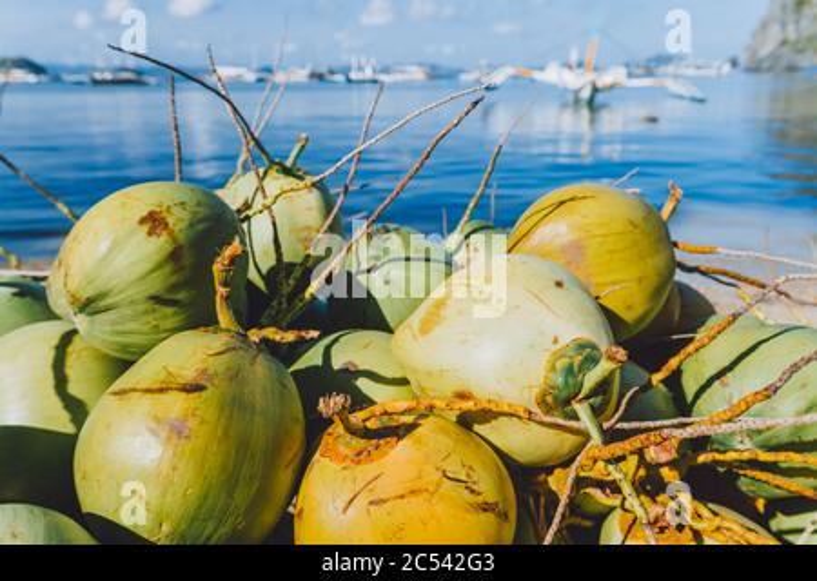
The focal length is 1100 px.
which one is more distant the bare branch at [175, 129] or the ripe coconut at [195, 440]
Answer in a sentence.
Of the bare branch at [175, 129] and the ripe coconut at [195, 440], the one farther from the camera is the bare branch.
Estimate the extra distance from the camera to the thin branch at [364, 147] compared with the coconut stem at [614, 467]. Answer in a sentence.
Subtracting the depth of the coconut stem at [614, 467] from that of the thin branch at [364, 147] gives 0.168 meters.
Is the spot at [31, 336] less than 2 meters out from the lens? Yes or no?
Yes
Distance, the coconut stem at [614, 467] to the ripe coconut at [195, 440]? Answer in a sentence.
The Euclidean distance from the coconut stem at [614, 467] to the ripe coconut at [195, 440] measures 0.373 meters.
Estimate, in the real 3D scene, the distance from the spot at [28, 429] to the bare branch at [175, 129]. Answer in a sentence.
The bare branch at [175, 129] lies at a distance from the spot at [28, 429] of about 0.395 meters.
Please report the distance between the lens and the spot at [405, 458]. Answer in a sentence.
The distance between the camera and the spot at [405, 458] comes out to 1.005 meters.
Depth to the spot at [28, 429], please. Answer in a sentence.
Seen from the camera, the spot at [28, 429] lies at a depth of 1.083 meters.
